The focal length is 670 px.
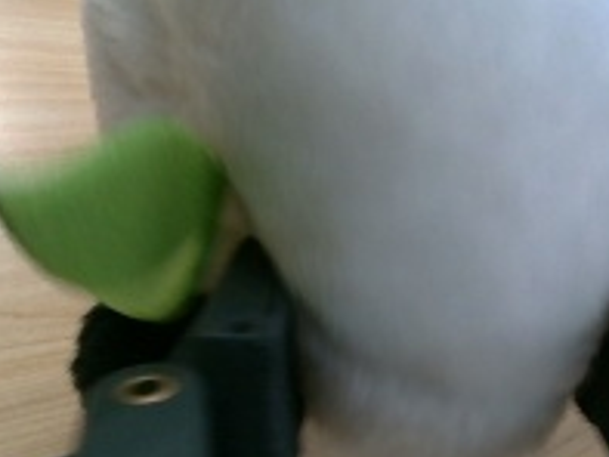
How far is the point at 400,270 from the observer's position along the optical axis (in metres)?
0.078

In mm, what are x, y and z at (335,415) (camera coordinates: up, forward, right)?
(-25, 88, 4)

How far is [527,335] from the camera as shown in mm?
79

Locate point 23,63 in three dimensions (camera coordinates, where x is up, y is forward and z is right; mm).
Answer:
(78, 338, -132)

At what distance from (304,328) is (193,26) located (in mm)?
40

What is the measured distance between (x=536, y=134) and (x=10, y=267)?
210 mm

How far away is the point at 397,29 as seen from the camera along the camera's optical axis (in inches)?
2.70

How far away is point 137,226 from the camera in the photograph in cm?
9.3

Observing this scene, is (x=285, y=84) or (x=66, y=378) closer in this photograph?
(x=285, y=84)

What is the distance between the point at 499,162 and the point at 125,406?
1.83 inches

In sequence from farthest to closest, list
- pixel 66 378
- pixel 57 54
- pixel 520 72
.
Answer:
pixel 57 54 → pixel 66 378 → pixel 520 72

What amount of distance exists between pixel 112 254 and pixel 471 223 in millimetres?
49

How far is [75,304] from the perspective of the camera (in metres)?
0.236

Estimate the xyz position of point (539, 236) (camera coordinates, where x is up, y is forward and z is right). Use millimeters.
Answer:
(-1, 75, 27)

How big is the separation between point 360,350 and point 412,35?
3.8cm

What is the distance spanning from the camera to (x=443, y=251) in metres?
0.076

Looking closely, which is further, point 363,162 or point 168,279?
point 168,279

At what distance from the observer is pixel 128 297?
95mm

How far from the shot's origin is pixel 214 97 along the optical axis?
83 mm

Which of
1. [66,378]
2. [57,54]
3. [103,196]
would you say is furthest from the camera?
[57,54]

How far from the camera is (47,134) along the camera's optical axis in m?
0.303

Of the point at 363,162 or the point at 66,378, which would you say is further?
the point at 66,378

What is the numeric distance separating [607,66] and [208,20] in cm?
4.5
